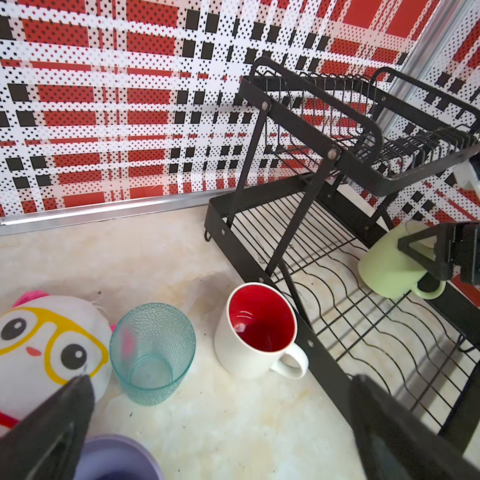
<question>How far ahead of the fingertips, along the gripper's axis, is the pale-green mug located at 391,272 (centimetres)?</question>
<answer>29 cm</answer>
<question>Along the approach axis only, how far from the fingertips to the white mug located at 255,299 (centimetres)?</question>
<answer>22 cm</answer>
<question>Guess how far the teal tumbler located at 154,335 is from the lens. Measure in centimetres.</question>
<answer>31 cm</answer>
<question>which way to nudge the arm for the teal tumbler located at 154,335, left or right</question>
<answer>left</answer>
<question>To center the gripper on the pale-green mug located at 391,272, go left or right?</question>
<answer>right</answer>
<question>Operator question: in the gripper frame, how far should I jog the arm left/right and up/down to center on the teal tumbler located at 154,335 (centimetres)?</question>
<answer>left by 7 cm, down by 15 cm</answer>
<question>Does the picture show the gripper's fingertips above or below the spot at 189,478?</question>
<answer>above</answer>
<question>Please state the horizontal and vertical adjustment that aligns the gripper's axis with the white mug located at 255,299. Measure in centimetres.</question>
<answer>right by 5 cm, down by 14 cm</answer>
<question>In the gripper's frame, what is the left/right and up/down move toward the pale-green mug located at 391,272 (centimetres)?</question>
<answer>right by 27 cm, down by 15 cm</answer>
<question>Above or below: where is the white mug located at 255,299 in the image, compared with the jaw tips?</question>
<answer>above</answer>
